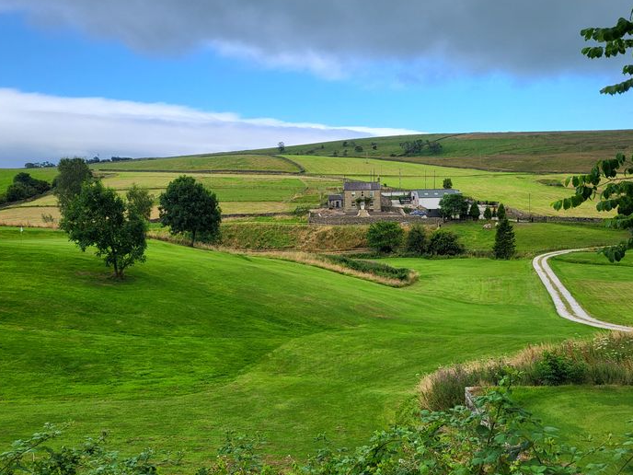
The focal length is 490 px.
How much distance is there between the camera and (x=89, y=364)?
18.6 metres

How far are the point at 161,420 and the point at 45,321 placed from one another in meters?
11.8

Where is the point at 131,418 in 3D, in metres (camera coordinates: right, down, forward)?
(-5.33, 5.20, 13.88)

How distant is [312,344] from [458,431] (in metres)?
18.6

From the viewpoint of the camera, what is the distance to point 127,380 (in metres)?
18.0

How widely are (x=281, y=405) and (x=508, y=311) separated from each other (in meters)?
30.8

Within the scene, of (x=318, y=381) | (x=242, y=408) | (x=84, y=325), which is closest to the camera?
(x=242, y=408)

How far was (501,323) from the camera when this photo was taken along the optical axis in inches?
1349

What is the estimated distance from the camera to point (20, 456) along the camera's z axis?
6690 mm

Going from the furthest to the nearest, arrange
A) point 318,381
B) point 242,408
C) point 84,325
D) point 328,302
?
point 328,302 > point 84,325 > point 318,381 > point 242,408

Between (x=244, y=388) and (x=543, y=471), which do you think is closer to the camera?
(x=543, y=471)

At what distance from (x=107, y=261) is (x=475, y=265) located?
56.0 m

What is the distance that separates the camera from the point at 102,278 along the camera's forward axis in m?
30.0

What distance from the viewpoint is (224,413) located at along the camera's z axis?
49.6 ft

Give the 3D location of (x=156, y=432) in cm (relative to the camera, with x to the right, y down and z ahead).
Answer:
(-424, 516, 1282)

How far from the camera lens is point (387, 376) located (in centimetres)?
2007

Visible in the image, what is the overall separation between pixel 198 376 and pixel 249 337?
20.8ft

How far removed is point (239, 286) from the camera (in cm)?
3389

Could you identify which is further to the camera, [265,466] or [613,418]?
[613,418]

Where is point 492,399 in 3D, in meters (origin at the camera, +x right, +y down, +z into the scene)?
(2.01, 1.86, 5.68)

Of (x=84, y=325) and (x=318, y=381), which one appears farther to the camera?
(x=84, y=325)

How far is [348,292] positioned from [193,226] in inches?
1332

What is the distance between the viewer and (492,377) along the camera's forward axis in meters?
14.2
